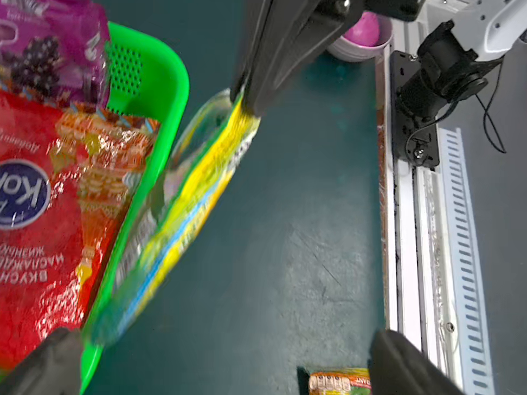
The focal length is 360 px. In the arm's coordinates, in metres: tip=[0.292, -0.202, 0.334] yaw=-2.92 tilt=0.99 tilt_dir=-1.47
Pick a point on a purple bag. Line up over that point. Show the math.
Purple bag: pixel (32, 26)
Where the gripper would land: (169, 358)
Offset right in the picture ~ -0.160 m
Offset up in the picture ~ 0.271 m
Picture right, in the arm's axes = (cos(yaw), sin(yaw)) = (cos(-2.92), sin(-2.92)) = (-0.976, -0.220)
Picture up, in the arm's axes = (-sin(yaw), cos(yaw)) = (0.220, -0.976)
Move = offset right * picture right + offset up * picture up = -0.160 * (-0.976, -0.220) + 0.271 * (0.220, -0.976) = (0.216, -0.229) m
Target = tip + move = (0.292, -0.202) + (0.216, -0.229) = (0.508, -0.431) m
Length of the move = sqrt(0.216**2 + (-0.229)**2) = 0.315 m
Lined up to begin with (within 0.02 m)? 0.315 >= 0.02, so no
